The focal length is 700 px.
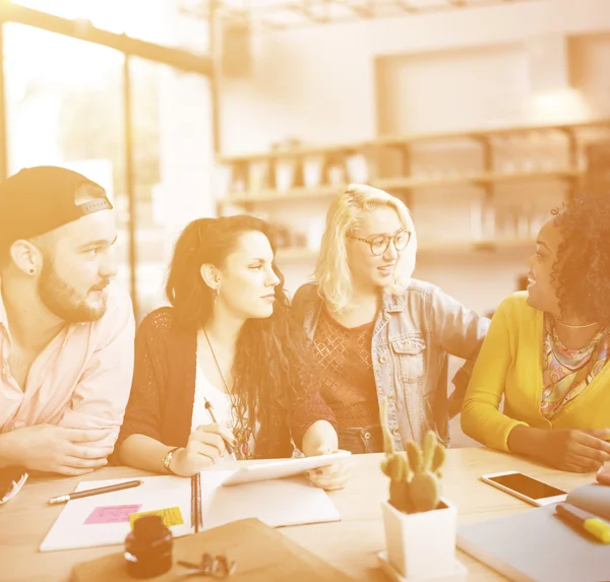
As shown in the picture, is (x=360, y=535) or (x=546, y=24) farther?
(x=546, y=24)

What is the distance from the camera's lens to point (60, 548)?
1.03 metres

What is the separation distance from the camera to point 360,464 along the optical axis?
136 centimetres

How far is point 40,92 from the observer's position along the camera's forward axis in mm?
1729

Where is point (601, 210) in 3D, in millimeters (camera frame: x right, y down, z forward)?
(642, -174, 1505)

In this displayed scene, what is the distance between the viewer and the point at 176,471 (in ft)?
4.27

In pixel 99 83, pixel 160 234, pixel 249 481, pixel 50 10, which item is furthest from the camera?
pixel 99 83

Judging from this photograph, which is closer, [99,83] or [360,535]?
[360,535]

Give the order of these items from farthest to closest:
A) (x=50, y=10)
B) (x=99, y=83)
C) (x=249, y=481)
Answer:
(x=99, y=83), (x=50, y=10), (x=249, y=481)

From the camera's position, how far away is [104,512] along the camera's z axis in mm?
1145

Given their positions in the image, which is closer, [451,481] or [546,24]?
[451,481]

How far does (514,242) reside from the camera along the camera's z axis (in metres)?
4.18

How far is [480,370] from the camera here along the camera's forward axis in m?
1.57

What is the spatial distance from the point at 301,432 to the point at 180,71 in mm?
3939

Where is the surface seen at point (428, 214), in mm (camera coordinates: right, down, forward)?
(803, -496, 4520)

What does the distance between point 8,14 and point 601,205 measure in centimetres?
130

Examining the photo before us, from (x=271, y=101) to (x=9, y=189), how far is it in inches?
149

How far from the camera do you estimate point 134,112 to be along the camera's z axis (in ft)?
15.2

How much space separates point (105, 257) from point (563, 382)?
3.25ft

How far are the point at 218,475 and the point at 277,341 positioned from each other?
33cm

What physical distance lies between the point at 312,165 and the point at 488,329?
3.19 m

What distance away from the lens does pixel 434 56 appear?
180 inches

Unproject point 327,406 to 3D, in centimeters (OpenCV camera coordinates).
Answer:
(5, 26, 156)
